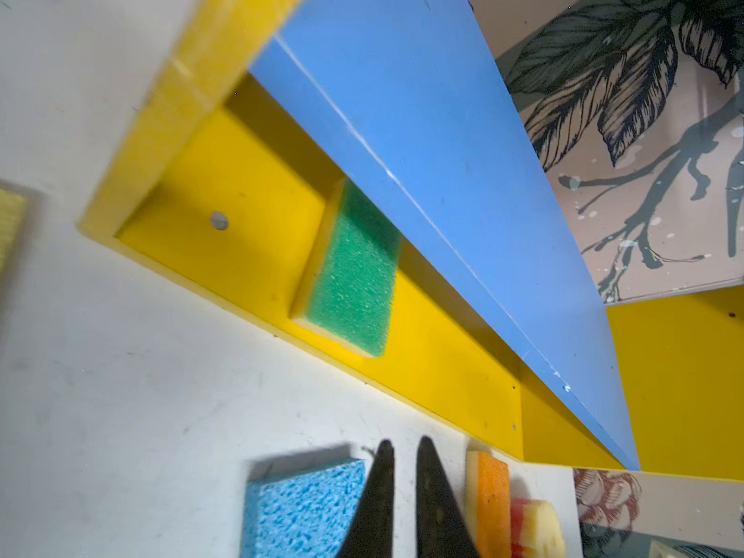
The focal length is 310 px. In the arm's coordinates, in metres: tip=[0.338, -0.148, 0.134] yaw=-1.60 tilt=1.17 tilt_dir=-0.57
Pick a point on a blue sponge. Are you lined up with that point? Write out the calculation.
Blue sponge: at (302, 506)
Spot straight below the gripper: (218, 445)
Offset right in the image: about 0.045 m
Offset up in the image: about -0.029 m
Image right, in the arm's axes = (cos(yaw), sin(yaw)) = (cos(-1.60), sin(-1.60)) = (-0.029, -1.000)
Image up, in the arm's axes = (-sin(yaw), cos(yaw)) = (1.000, -0.029)
Move = offset right * image right + offset up * image up = 0.045 * (-0.029, -1.000) + (-0.029) * (1.000, -0.029) = (-0.030, -0.044) m
Target = tip + move = (0.338, -0.148) + (-0.030, -0.044) = (0.308, -0.192) m
Distance to move = sqrt((-0.030)^2 + (-0.044)^2) = 0.053 m
Lined up (within 0.02 m)? 0.053 >= 0.02, so no
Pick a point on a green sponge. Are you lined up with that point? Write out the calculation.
Green sponge: at (346, 293)
Spot straight below the gripper: (218, 445)
Offset right in the image: about 0.049 m
Offset up in the image: about 0.086 m
Image right, in the arm's axes = (cos(yaw), sin(yaw)) = (cos(-1.60), sin(-1.60)) = (-0.029, -1.000)
Image up, in the arm's axes = (-sin(yaw), cos(yaw)) = (1.000, -0.029)
Move = offset right * image right + offset up * image up = 0.049 * (-0.029, -1.000) + 0.086 * (1.000, -0.029) = (0.085, -0.051) m
Target = tip + move = (0.338, -0.148) + (0.085, -0.051) = (0.423, -0.199) m
Distance to move = sqrt(0.085^2 + (-0.051)^2) = 0.099 m
Lined up (within 0.02 m)? 0.099 >= 0.02, so no
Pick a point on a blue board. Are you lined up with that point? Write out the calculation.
Blue board: at (383, 74)
Spot straight below the gripper: (218, 445)
Offset right in the image: about -0.027 m (measured in the arm's xy plane; from this camera angle, the point appears right of the landing spot)
Offset up in the image: about 0.122 m
Image right, in the arm's axes = (cos(yaw), sin(yaw)) = (cos(-1.60), sin(-1.60)) = (-0.029, -1.000)
Image up, in the arm's axes = (-sin(yaw), cos(yaw)) = (1.000, -0.029)
Move = offset right * image right + offset up * image up = -0.027 * (-0.029, -1.000) + 0.122 * (1.000, -0.029) = (0.123, 0.023) m
Target = tip + move = (0.338, -0.148) + (0.123, 0.023) = (0.461, -0.125) m
Distance to move = sqrt(0.123^2 + 0.023^2) = 0.125 m
Lined up (within 0.02 m)? 0.125 >= 0.02, so no
